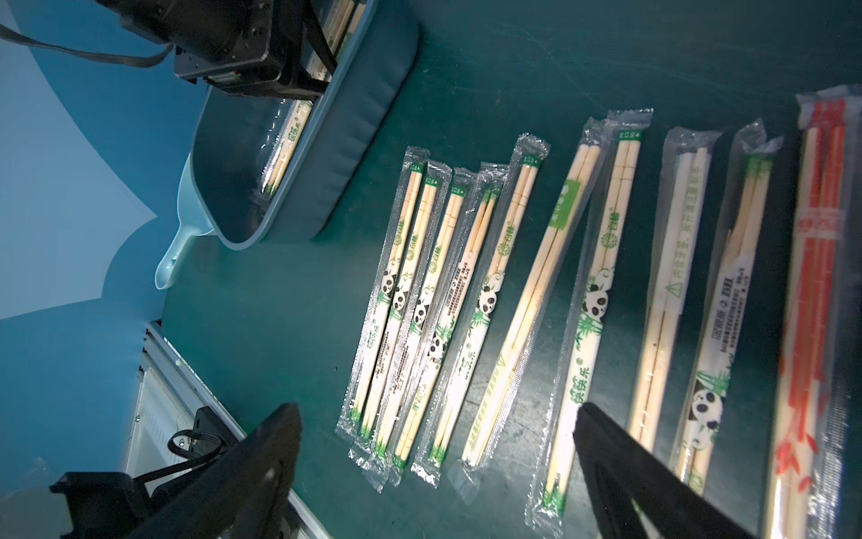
**Forward distance along the tool axis, fingertips to the pale blue scoop seen at column 172, row 262, in meters? Tell me briefly.**
About 0.27 m, forward only.

**Forward distance along the tool axis, fingertips to the storage box seen at column 354, row 117, in meters? Tell me briefly.**
About 0.19 m, forward only.

**Tell me the sideways distance I'd have to cover to line up with the storage box seen at column 354, row 117. Report lengths in meters. Tell me briefly.**
0.06 m left, approximately.

**what sideways move puts the gripper in line with the pale blue scoop seen at column 172, row 262, in meters? Tell me briefly.**
0.33 m left, approximately.

